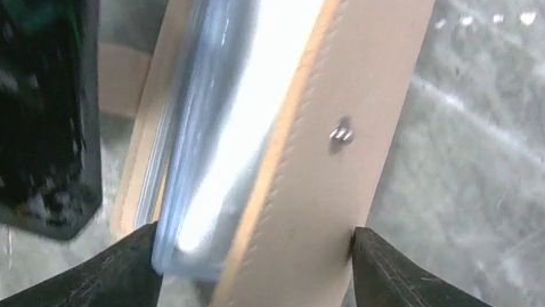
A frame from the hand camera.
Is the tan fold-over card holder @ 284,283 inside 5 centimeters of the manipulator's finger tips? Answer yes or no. yes
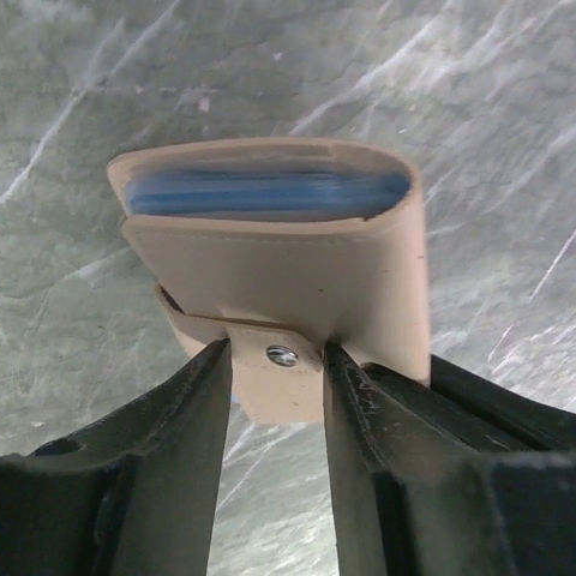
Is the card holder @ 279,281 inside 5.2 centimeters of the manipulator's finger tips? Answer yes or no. yes
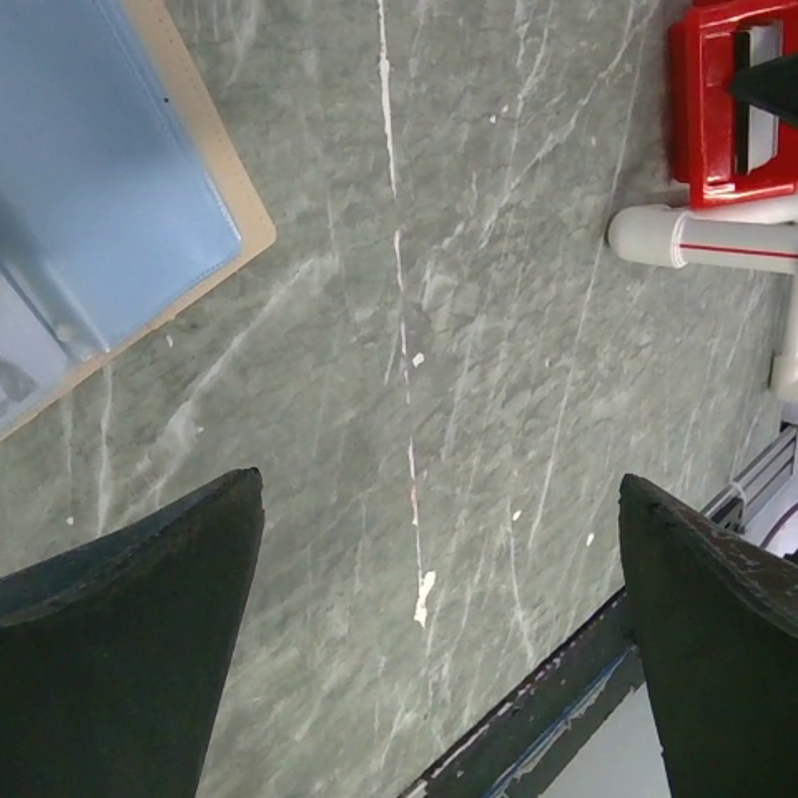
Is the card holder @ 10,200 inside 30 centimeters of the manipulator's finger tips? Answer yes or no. yes
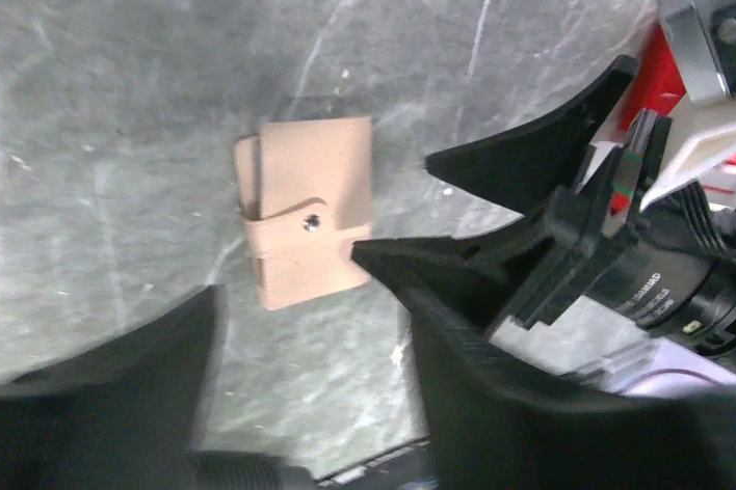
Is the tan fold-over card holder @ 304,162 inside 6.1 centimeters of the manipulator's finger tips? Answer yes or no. no
